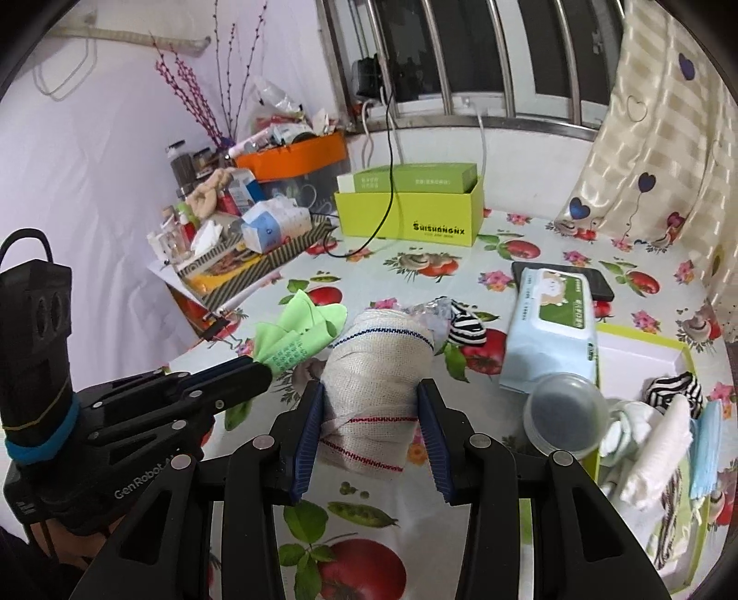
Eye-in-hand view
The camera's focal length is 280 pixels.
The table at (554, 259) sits 396mm from the camera.
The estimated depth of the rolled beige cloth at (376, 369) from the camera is 115mm.
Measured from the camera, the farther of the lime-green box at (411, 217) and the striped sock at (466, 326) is the lime-green box.
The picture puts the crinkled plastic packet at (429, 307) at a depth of 303mm.
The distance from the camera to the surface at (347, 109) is 594mm.
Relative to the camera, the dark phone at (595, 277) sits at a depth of 327mm.
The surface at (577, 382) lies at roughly 167mm from the camera.
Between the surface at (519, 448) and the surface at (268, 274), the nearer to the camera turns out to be the surface at (519, 448).
